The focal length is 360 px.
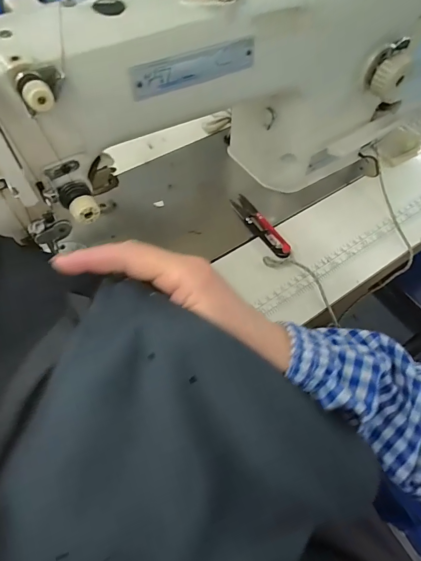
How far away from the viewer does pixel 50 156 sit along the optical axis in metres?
0.25

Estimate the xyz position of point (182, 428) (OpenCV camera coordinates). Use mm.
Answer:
(-19, 99, 244)

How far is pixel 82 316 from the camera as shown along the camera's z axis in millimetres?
244

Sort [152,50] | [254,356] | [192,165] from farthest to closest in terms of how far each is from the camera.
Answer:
[192,165] > [152,50] > [254,356]

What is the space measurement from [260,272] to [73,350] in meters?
0.22

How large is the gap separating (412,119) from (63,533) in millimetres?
667

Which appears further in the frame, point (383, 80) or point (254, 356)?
point (383, 80)

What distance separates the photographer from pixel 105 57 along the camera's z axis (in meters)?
0.23

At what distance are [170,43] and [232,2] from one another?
0.182 feet

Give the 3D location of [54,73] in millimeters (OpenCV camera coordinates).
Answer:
(-95, -126, 221)

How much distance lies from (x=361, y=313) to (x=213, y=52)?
43.48 inches

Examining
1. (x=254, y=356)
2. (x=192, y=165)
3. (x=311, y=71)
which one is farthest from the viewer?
(x=192, y=165)

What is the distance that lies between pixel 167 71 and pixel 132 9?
4.3cm

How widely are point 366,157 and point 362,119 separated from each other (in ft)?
0.25

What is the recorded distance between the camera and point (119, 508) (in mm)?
258

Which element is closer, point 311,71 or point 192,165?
point 311,71

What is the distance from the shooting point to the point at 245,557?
260mm

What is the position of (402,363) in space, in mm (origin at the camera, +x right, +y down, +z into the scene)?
(133, 58, 252)

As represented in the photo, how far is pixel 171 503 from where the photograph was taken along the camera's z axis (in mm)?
262

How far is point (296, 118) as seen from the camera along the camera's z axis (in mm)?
387

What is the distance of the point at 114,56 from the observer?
237mm

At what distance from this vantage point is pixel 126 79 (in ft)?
0.82
